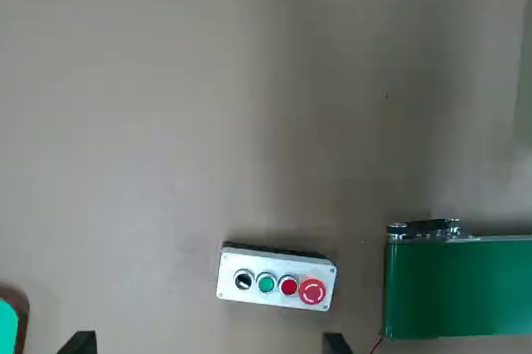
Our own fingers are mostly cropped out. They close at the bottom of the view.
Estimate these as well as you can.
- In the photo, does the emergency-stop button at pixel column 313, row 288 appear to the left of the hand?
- no
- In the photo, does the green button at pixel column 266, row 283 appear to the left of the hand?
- no
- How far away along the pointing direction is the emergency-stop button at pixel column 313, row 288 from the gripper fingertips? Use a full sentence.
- Moving straight along its axis, the tool tip reaches the level of the emergency-stop button at pixel column 313, row 288 after 0.382 m.
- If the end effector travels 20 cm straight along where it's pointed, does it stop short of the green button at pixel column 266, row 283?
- yes
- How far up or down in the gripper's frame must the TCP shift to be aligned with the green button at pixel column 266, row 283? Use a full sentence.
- In the gripper's frame, the vertical correction needed to align with the green button at pixel column 266, row 283 is 0.099 m down.
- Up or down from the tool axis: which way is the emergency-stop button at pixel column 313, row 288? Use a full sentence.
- In gripper coordinates, the vertical direction toward the emergency-stop button at pixel column 313, row 288 is down.
